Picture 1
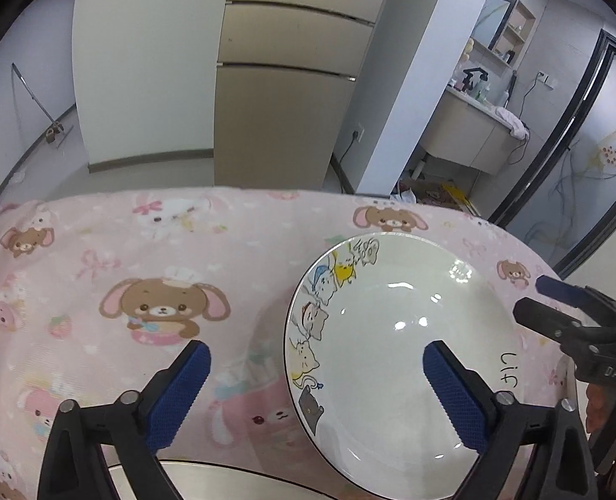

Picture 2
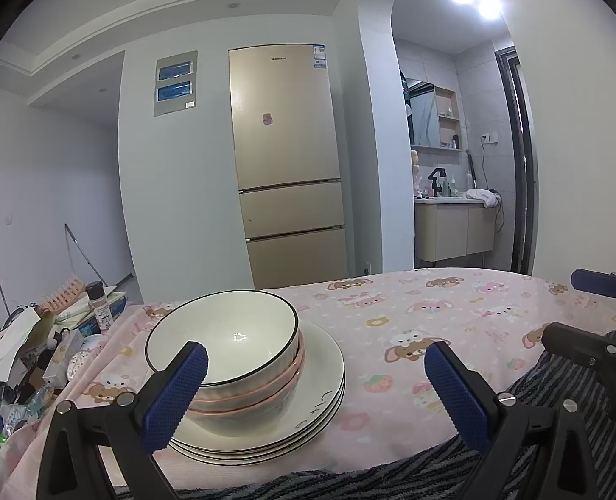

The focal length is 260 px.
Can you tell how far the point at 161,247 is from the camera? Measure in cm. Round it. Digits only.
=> 169
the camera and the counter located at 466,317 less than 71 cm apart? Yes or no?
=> Yes.
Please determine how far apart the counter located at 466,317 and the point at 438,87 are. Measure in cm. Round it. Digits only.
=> 229
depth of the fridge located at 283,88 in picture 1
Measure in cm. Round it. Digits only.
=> 83
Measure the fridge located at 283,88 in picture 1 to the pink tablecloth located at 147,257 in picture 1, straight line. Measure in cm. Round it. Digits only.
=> 88
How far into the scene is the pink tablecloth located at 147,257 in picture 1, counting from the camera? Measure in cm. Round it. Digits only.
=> 18
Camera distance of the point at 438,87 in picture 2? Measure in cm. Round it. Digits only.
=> 176
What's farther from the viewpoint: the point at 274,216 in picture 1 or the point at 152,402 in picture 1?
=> point at 274,216 in picture 1
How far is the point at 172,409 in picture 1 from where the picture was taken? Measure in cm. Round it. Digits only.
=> 7
